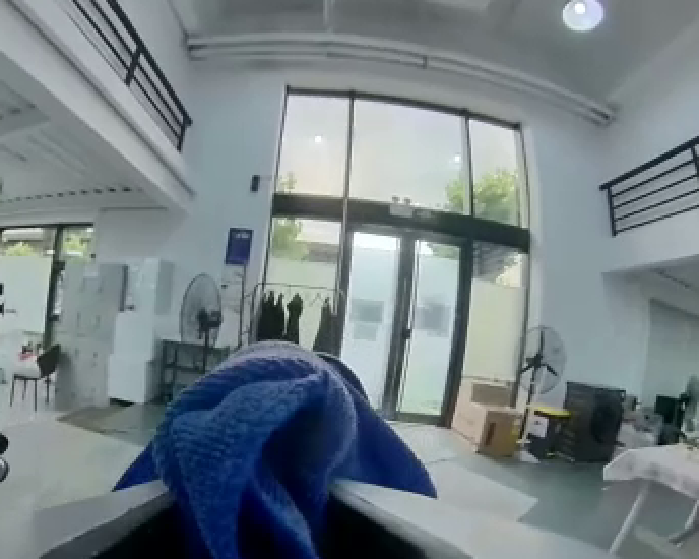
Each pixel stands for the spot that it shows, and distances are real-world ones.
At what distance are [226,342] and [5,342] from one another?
353.3 centimetres

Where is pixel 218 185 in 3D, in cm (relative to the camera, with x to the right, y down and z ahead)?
(-155.9, -121.0, 354.3)

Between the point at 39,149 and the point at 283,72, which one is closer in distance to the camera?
the point at 39,149

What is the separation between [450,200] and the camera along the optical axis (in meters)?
4.16

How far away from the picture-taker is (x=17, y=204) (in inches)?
113.83

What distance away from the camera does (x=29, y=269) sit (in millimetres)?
3022

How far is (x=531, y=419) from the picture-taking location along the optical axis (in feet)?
10.10

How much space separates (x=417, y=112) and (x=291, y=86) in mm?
1804

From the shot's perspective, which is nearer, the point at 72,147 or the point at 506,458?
the point at 72,147

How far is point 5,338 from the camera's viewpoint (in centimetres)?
256.8

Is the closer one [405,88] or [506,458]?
[506,458]

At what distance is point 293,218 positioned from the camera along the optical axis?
3814 millimetres

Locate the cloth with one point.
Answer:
[269,486]

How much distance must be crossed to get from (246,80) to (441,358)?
4.55 meters

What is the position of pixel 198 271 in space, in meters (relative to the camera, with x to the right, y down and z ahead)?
(-1.736, -0.135, 3.281)

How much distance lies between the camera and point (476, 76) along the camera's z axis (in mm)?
3815

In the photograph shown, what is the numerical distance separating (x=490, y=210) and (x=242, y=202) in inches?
127.41

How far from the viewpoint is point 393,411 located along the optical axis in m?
3.58
